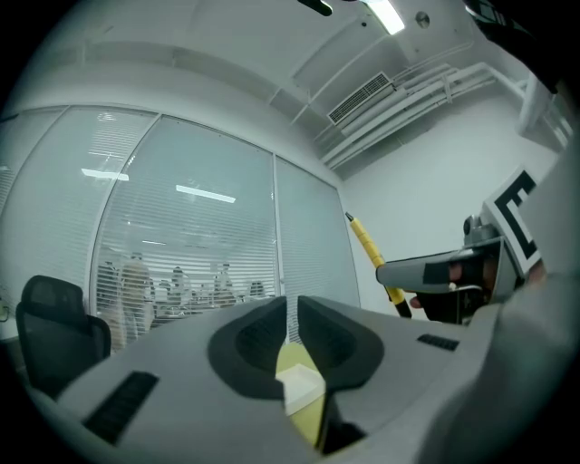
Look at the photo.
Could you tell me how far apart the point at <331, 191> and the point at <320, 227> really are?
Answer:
67.9 centimetres
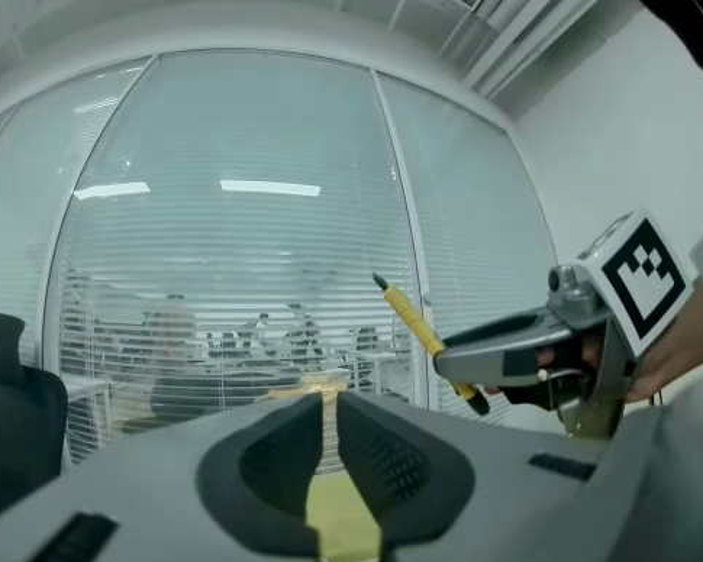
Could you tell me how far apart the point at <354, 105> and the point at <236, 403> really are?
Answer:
106.8 centimetres
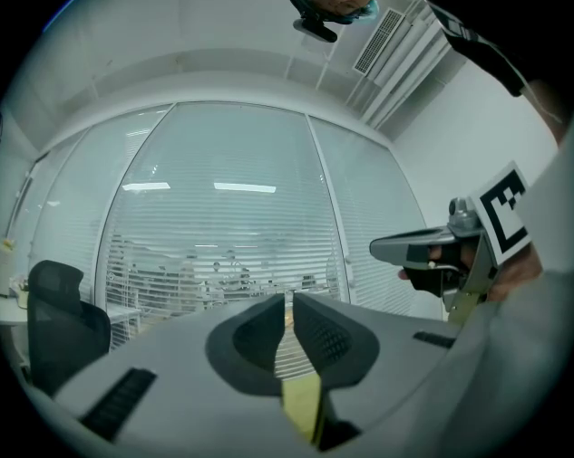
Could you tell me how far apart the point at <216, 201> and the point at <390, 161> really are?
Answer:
155.7 centimetres
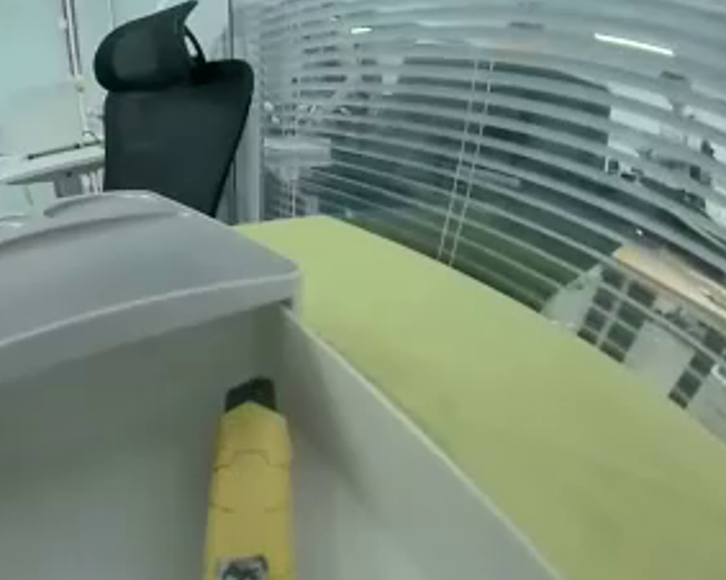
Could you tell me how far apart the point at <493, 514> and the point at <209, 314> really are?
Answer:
11.5 centimetres
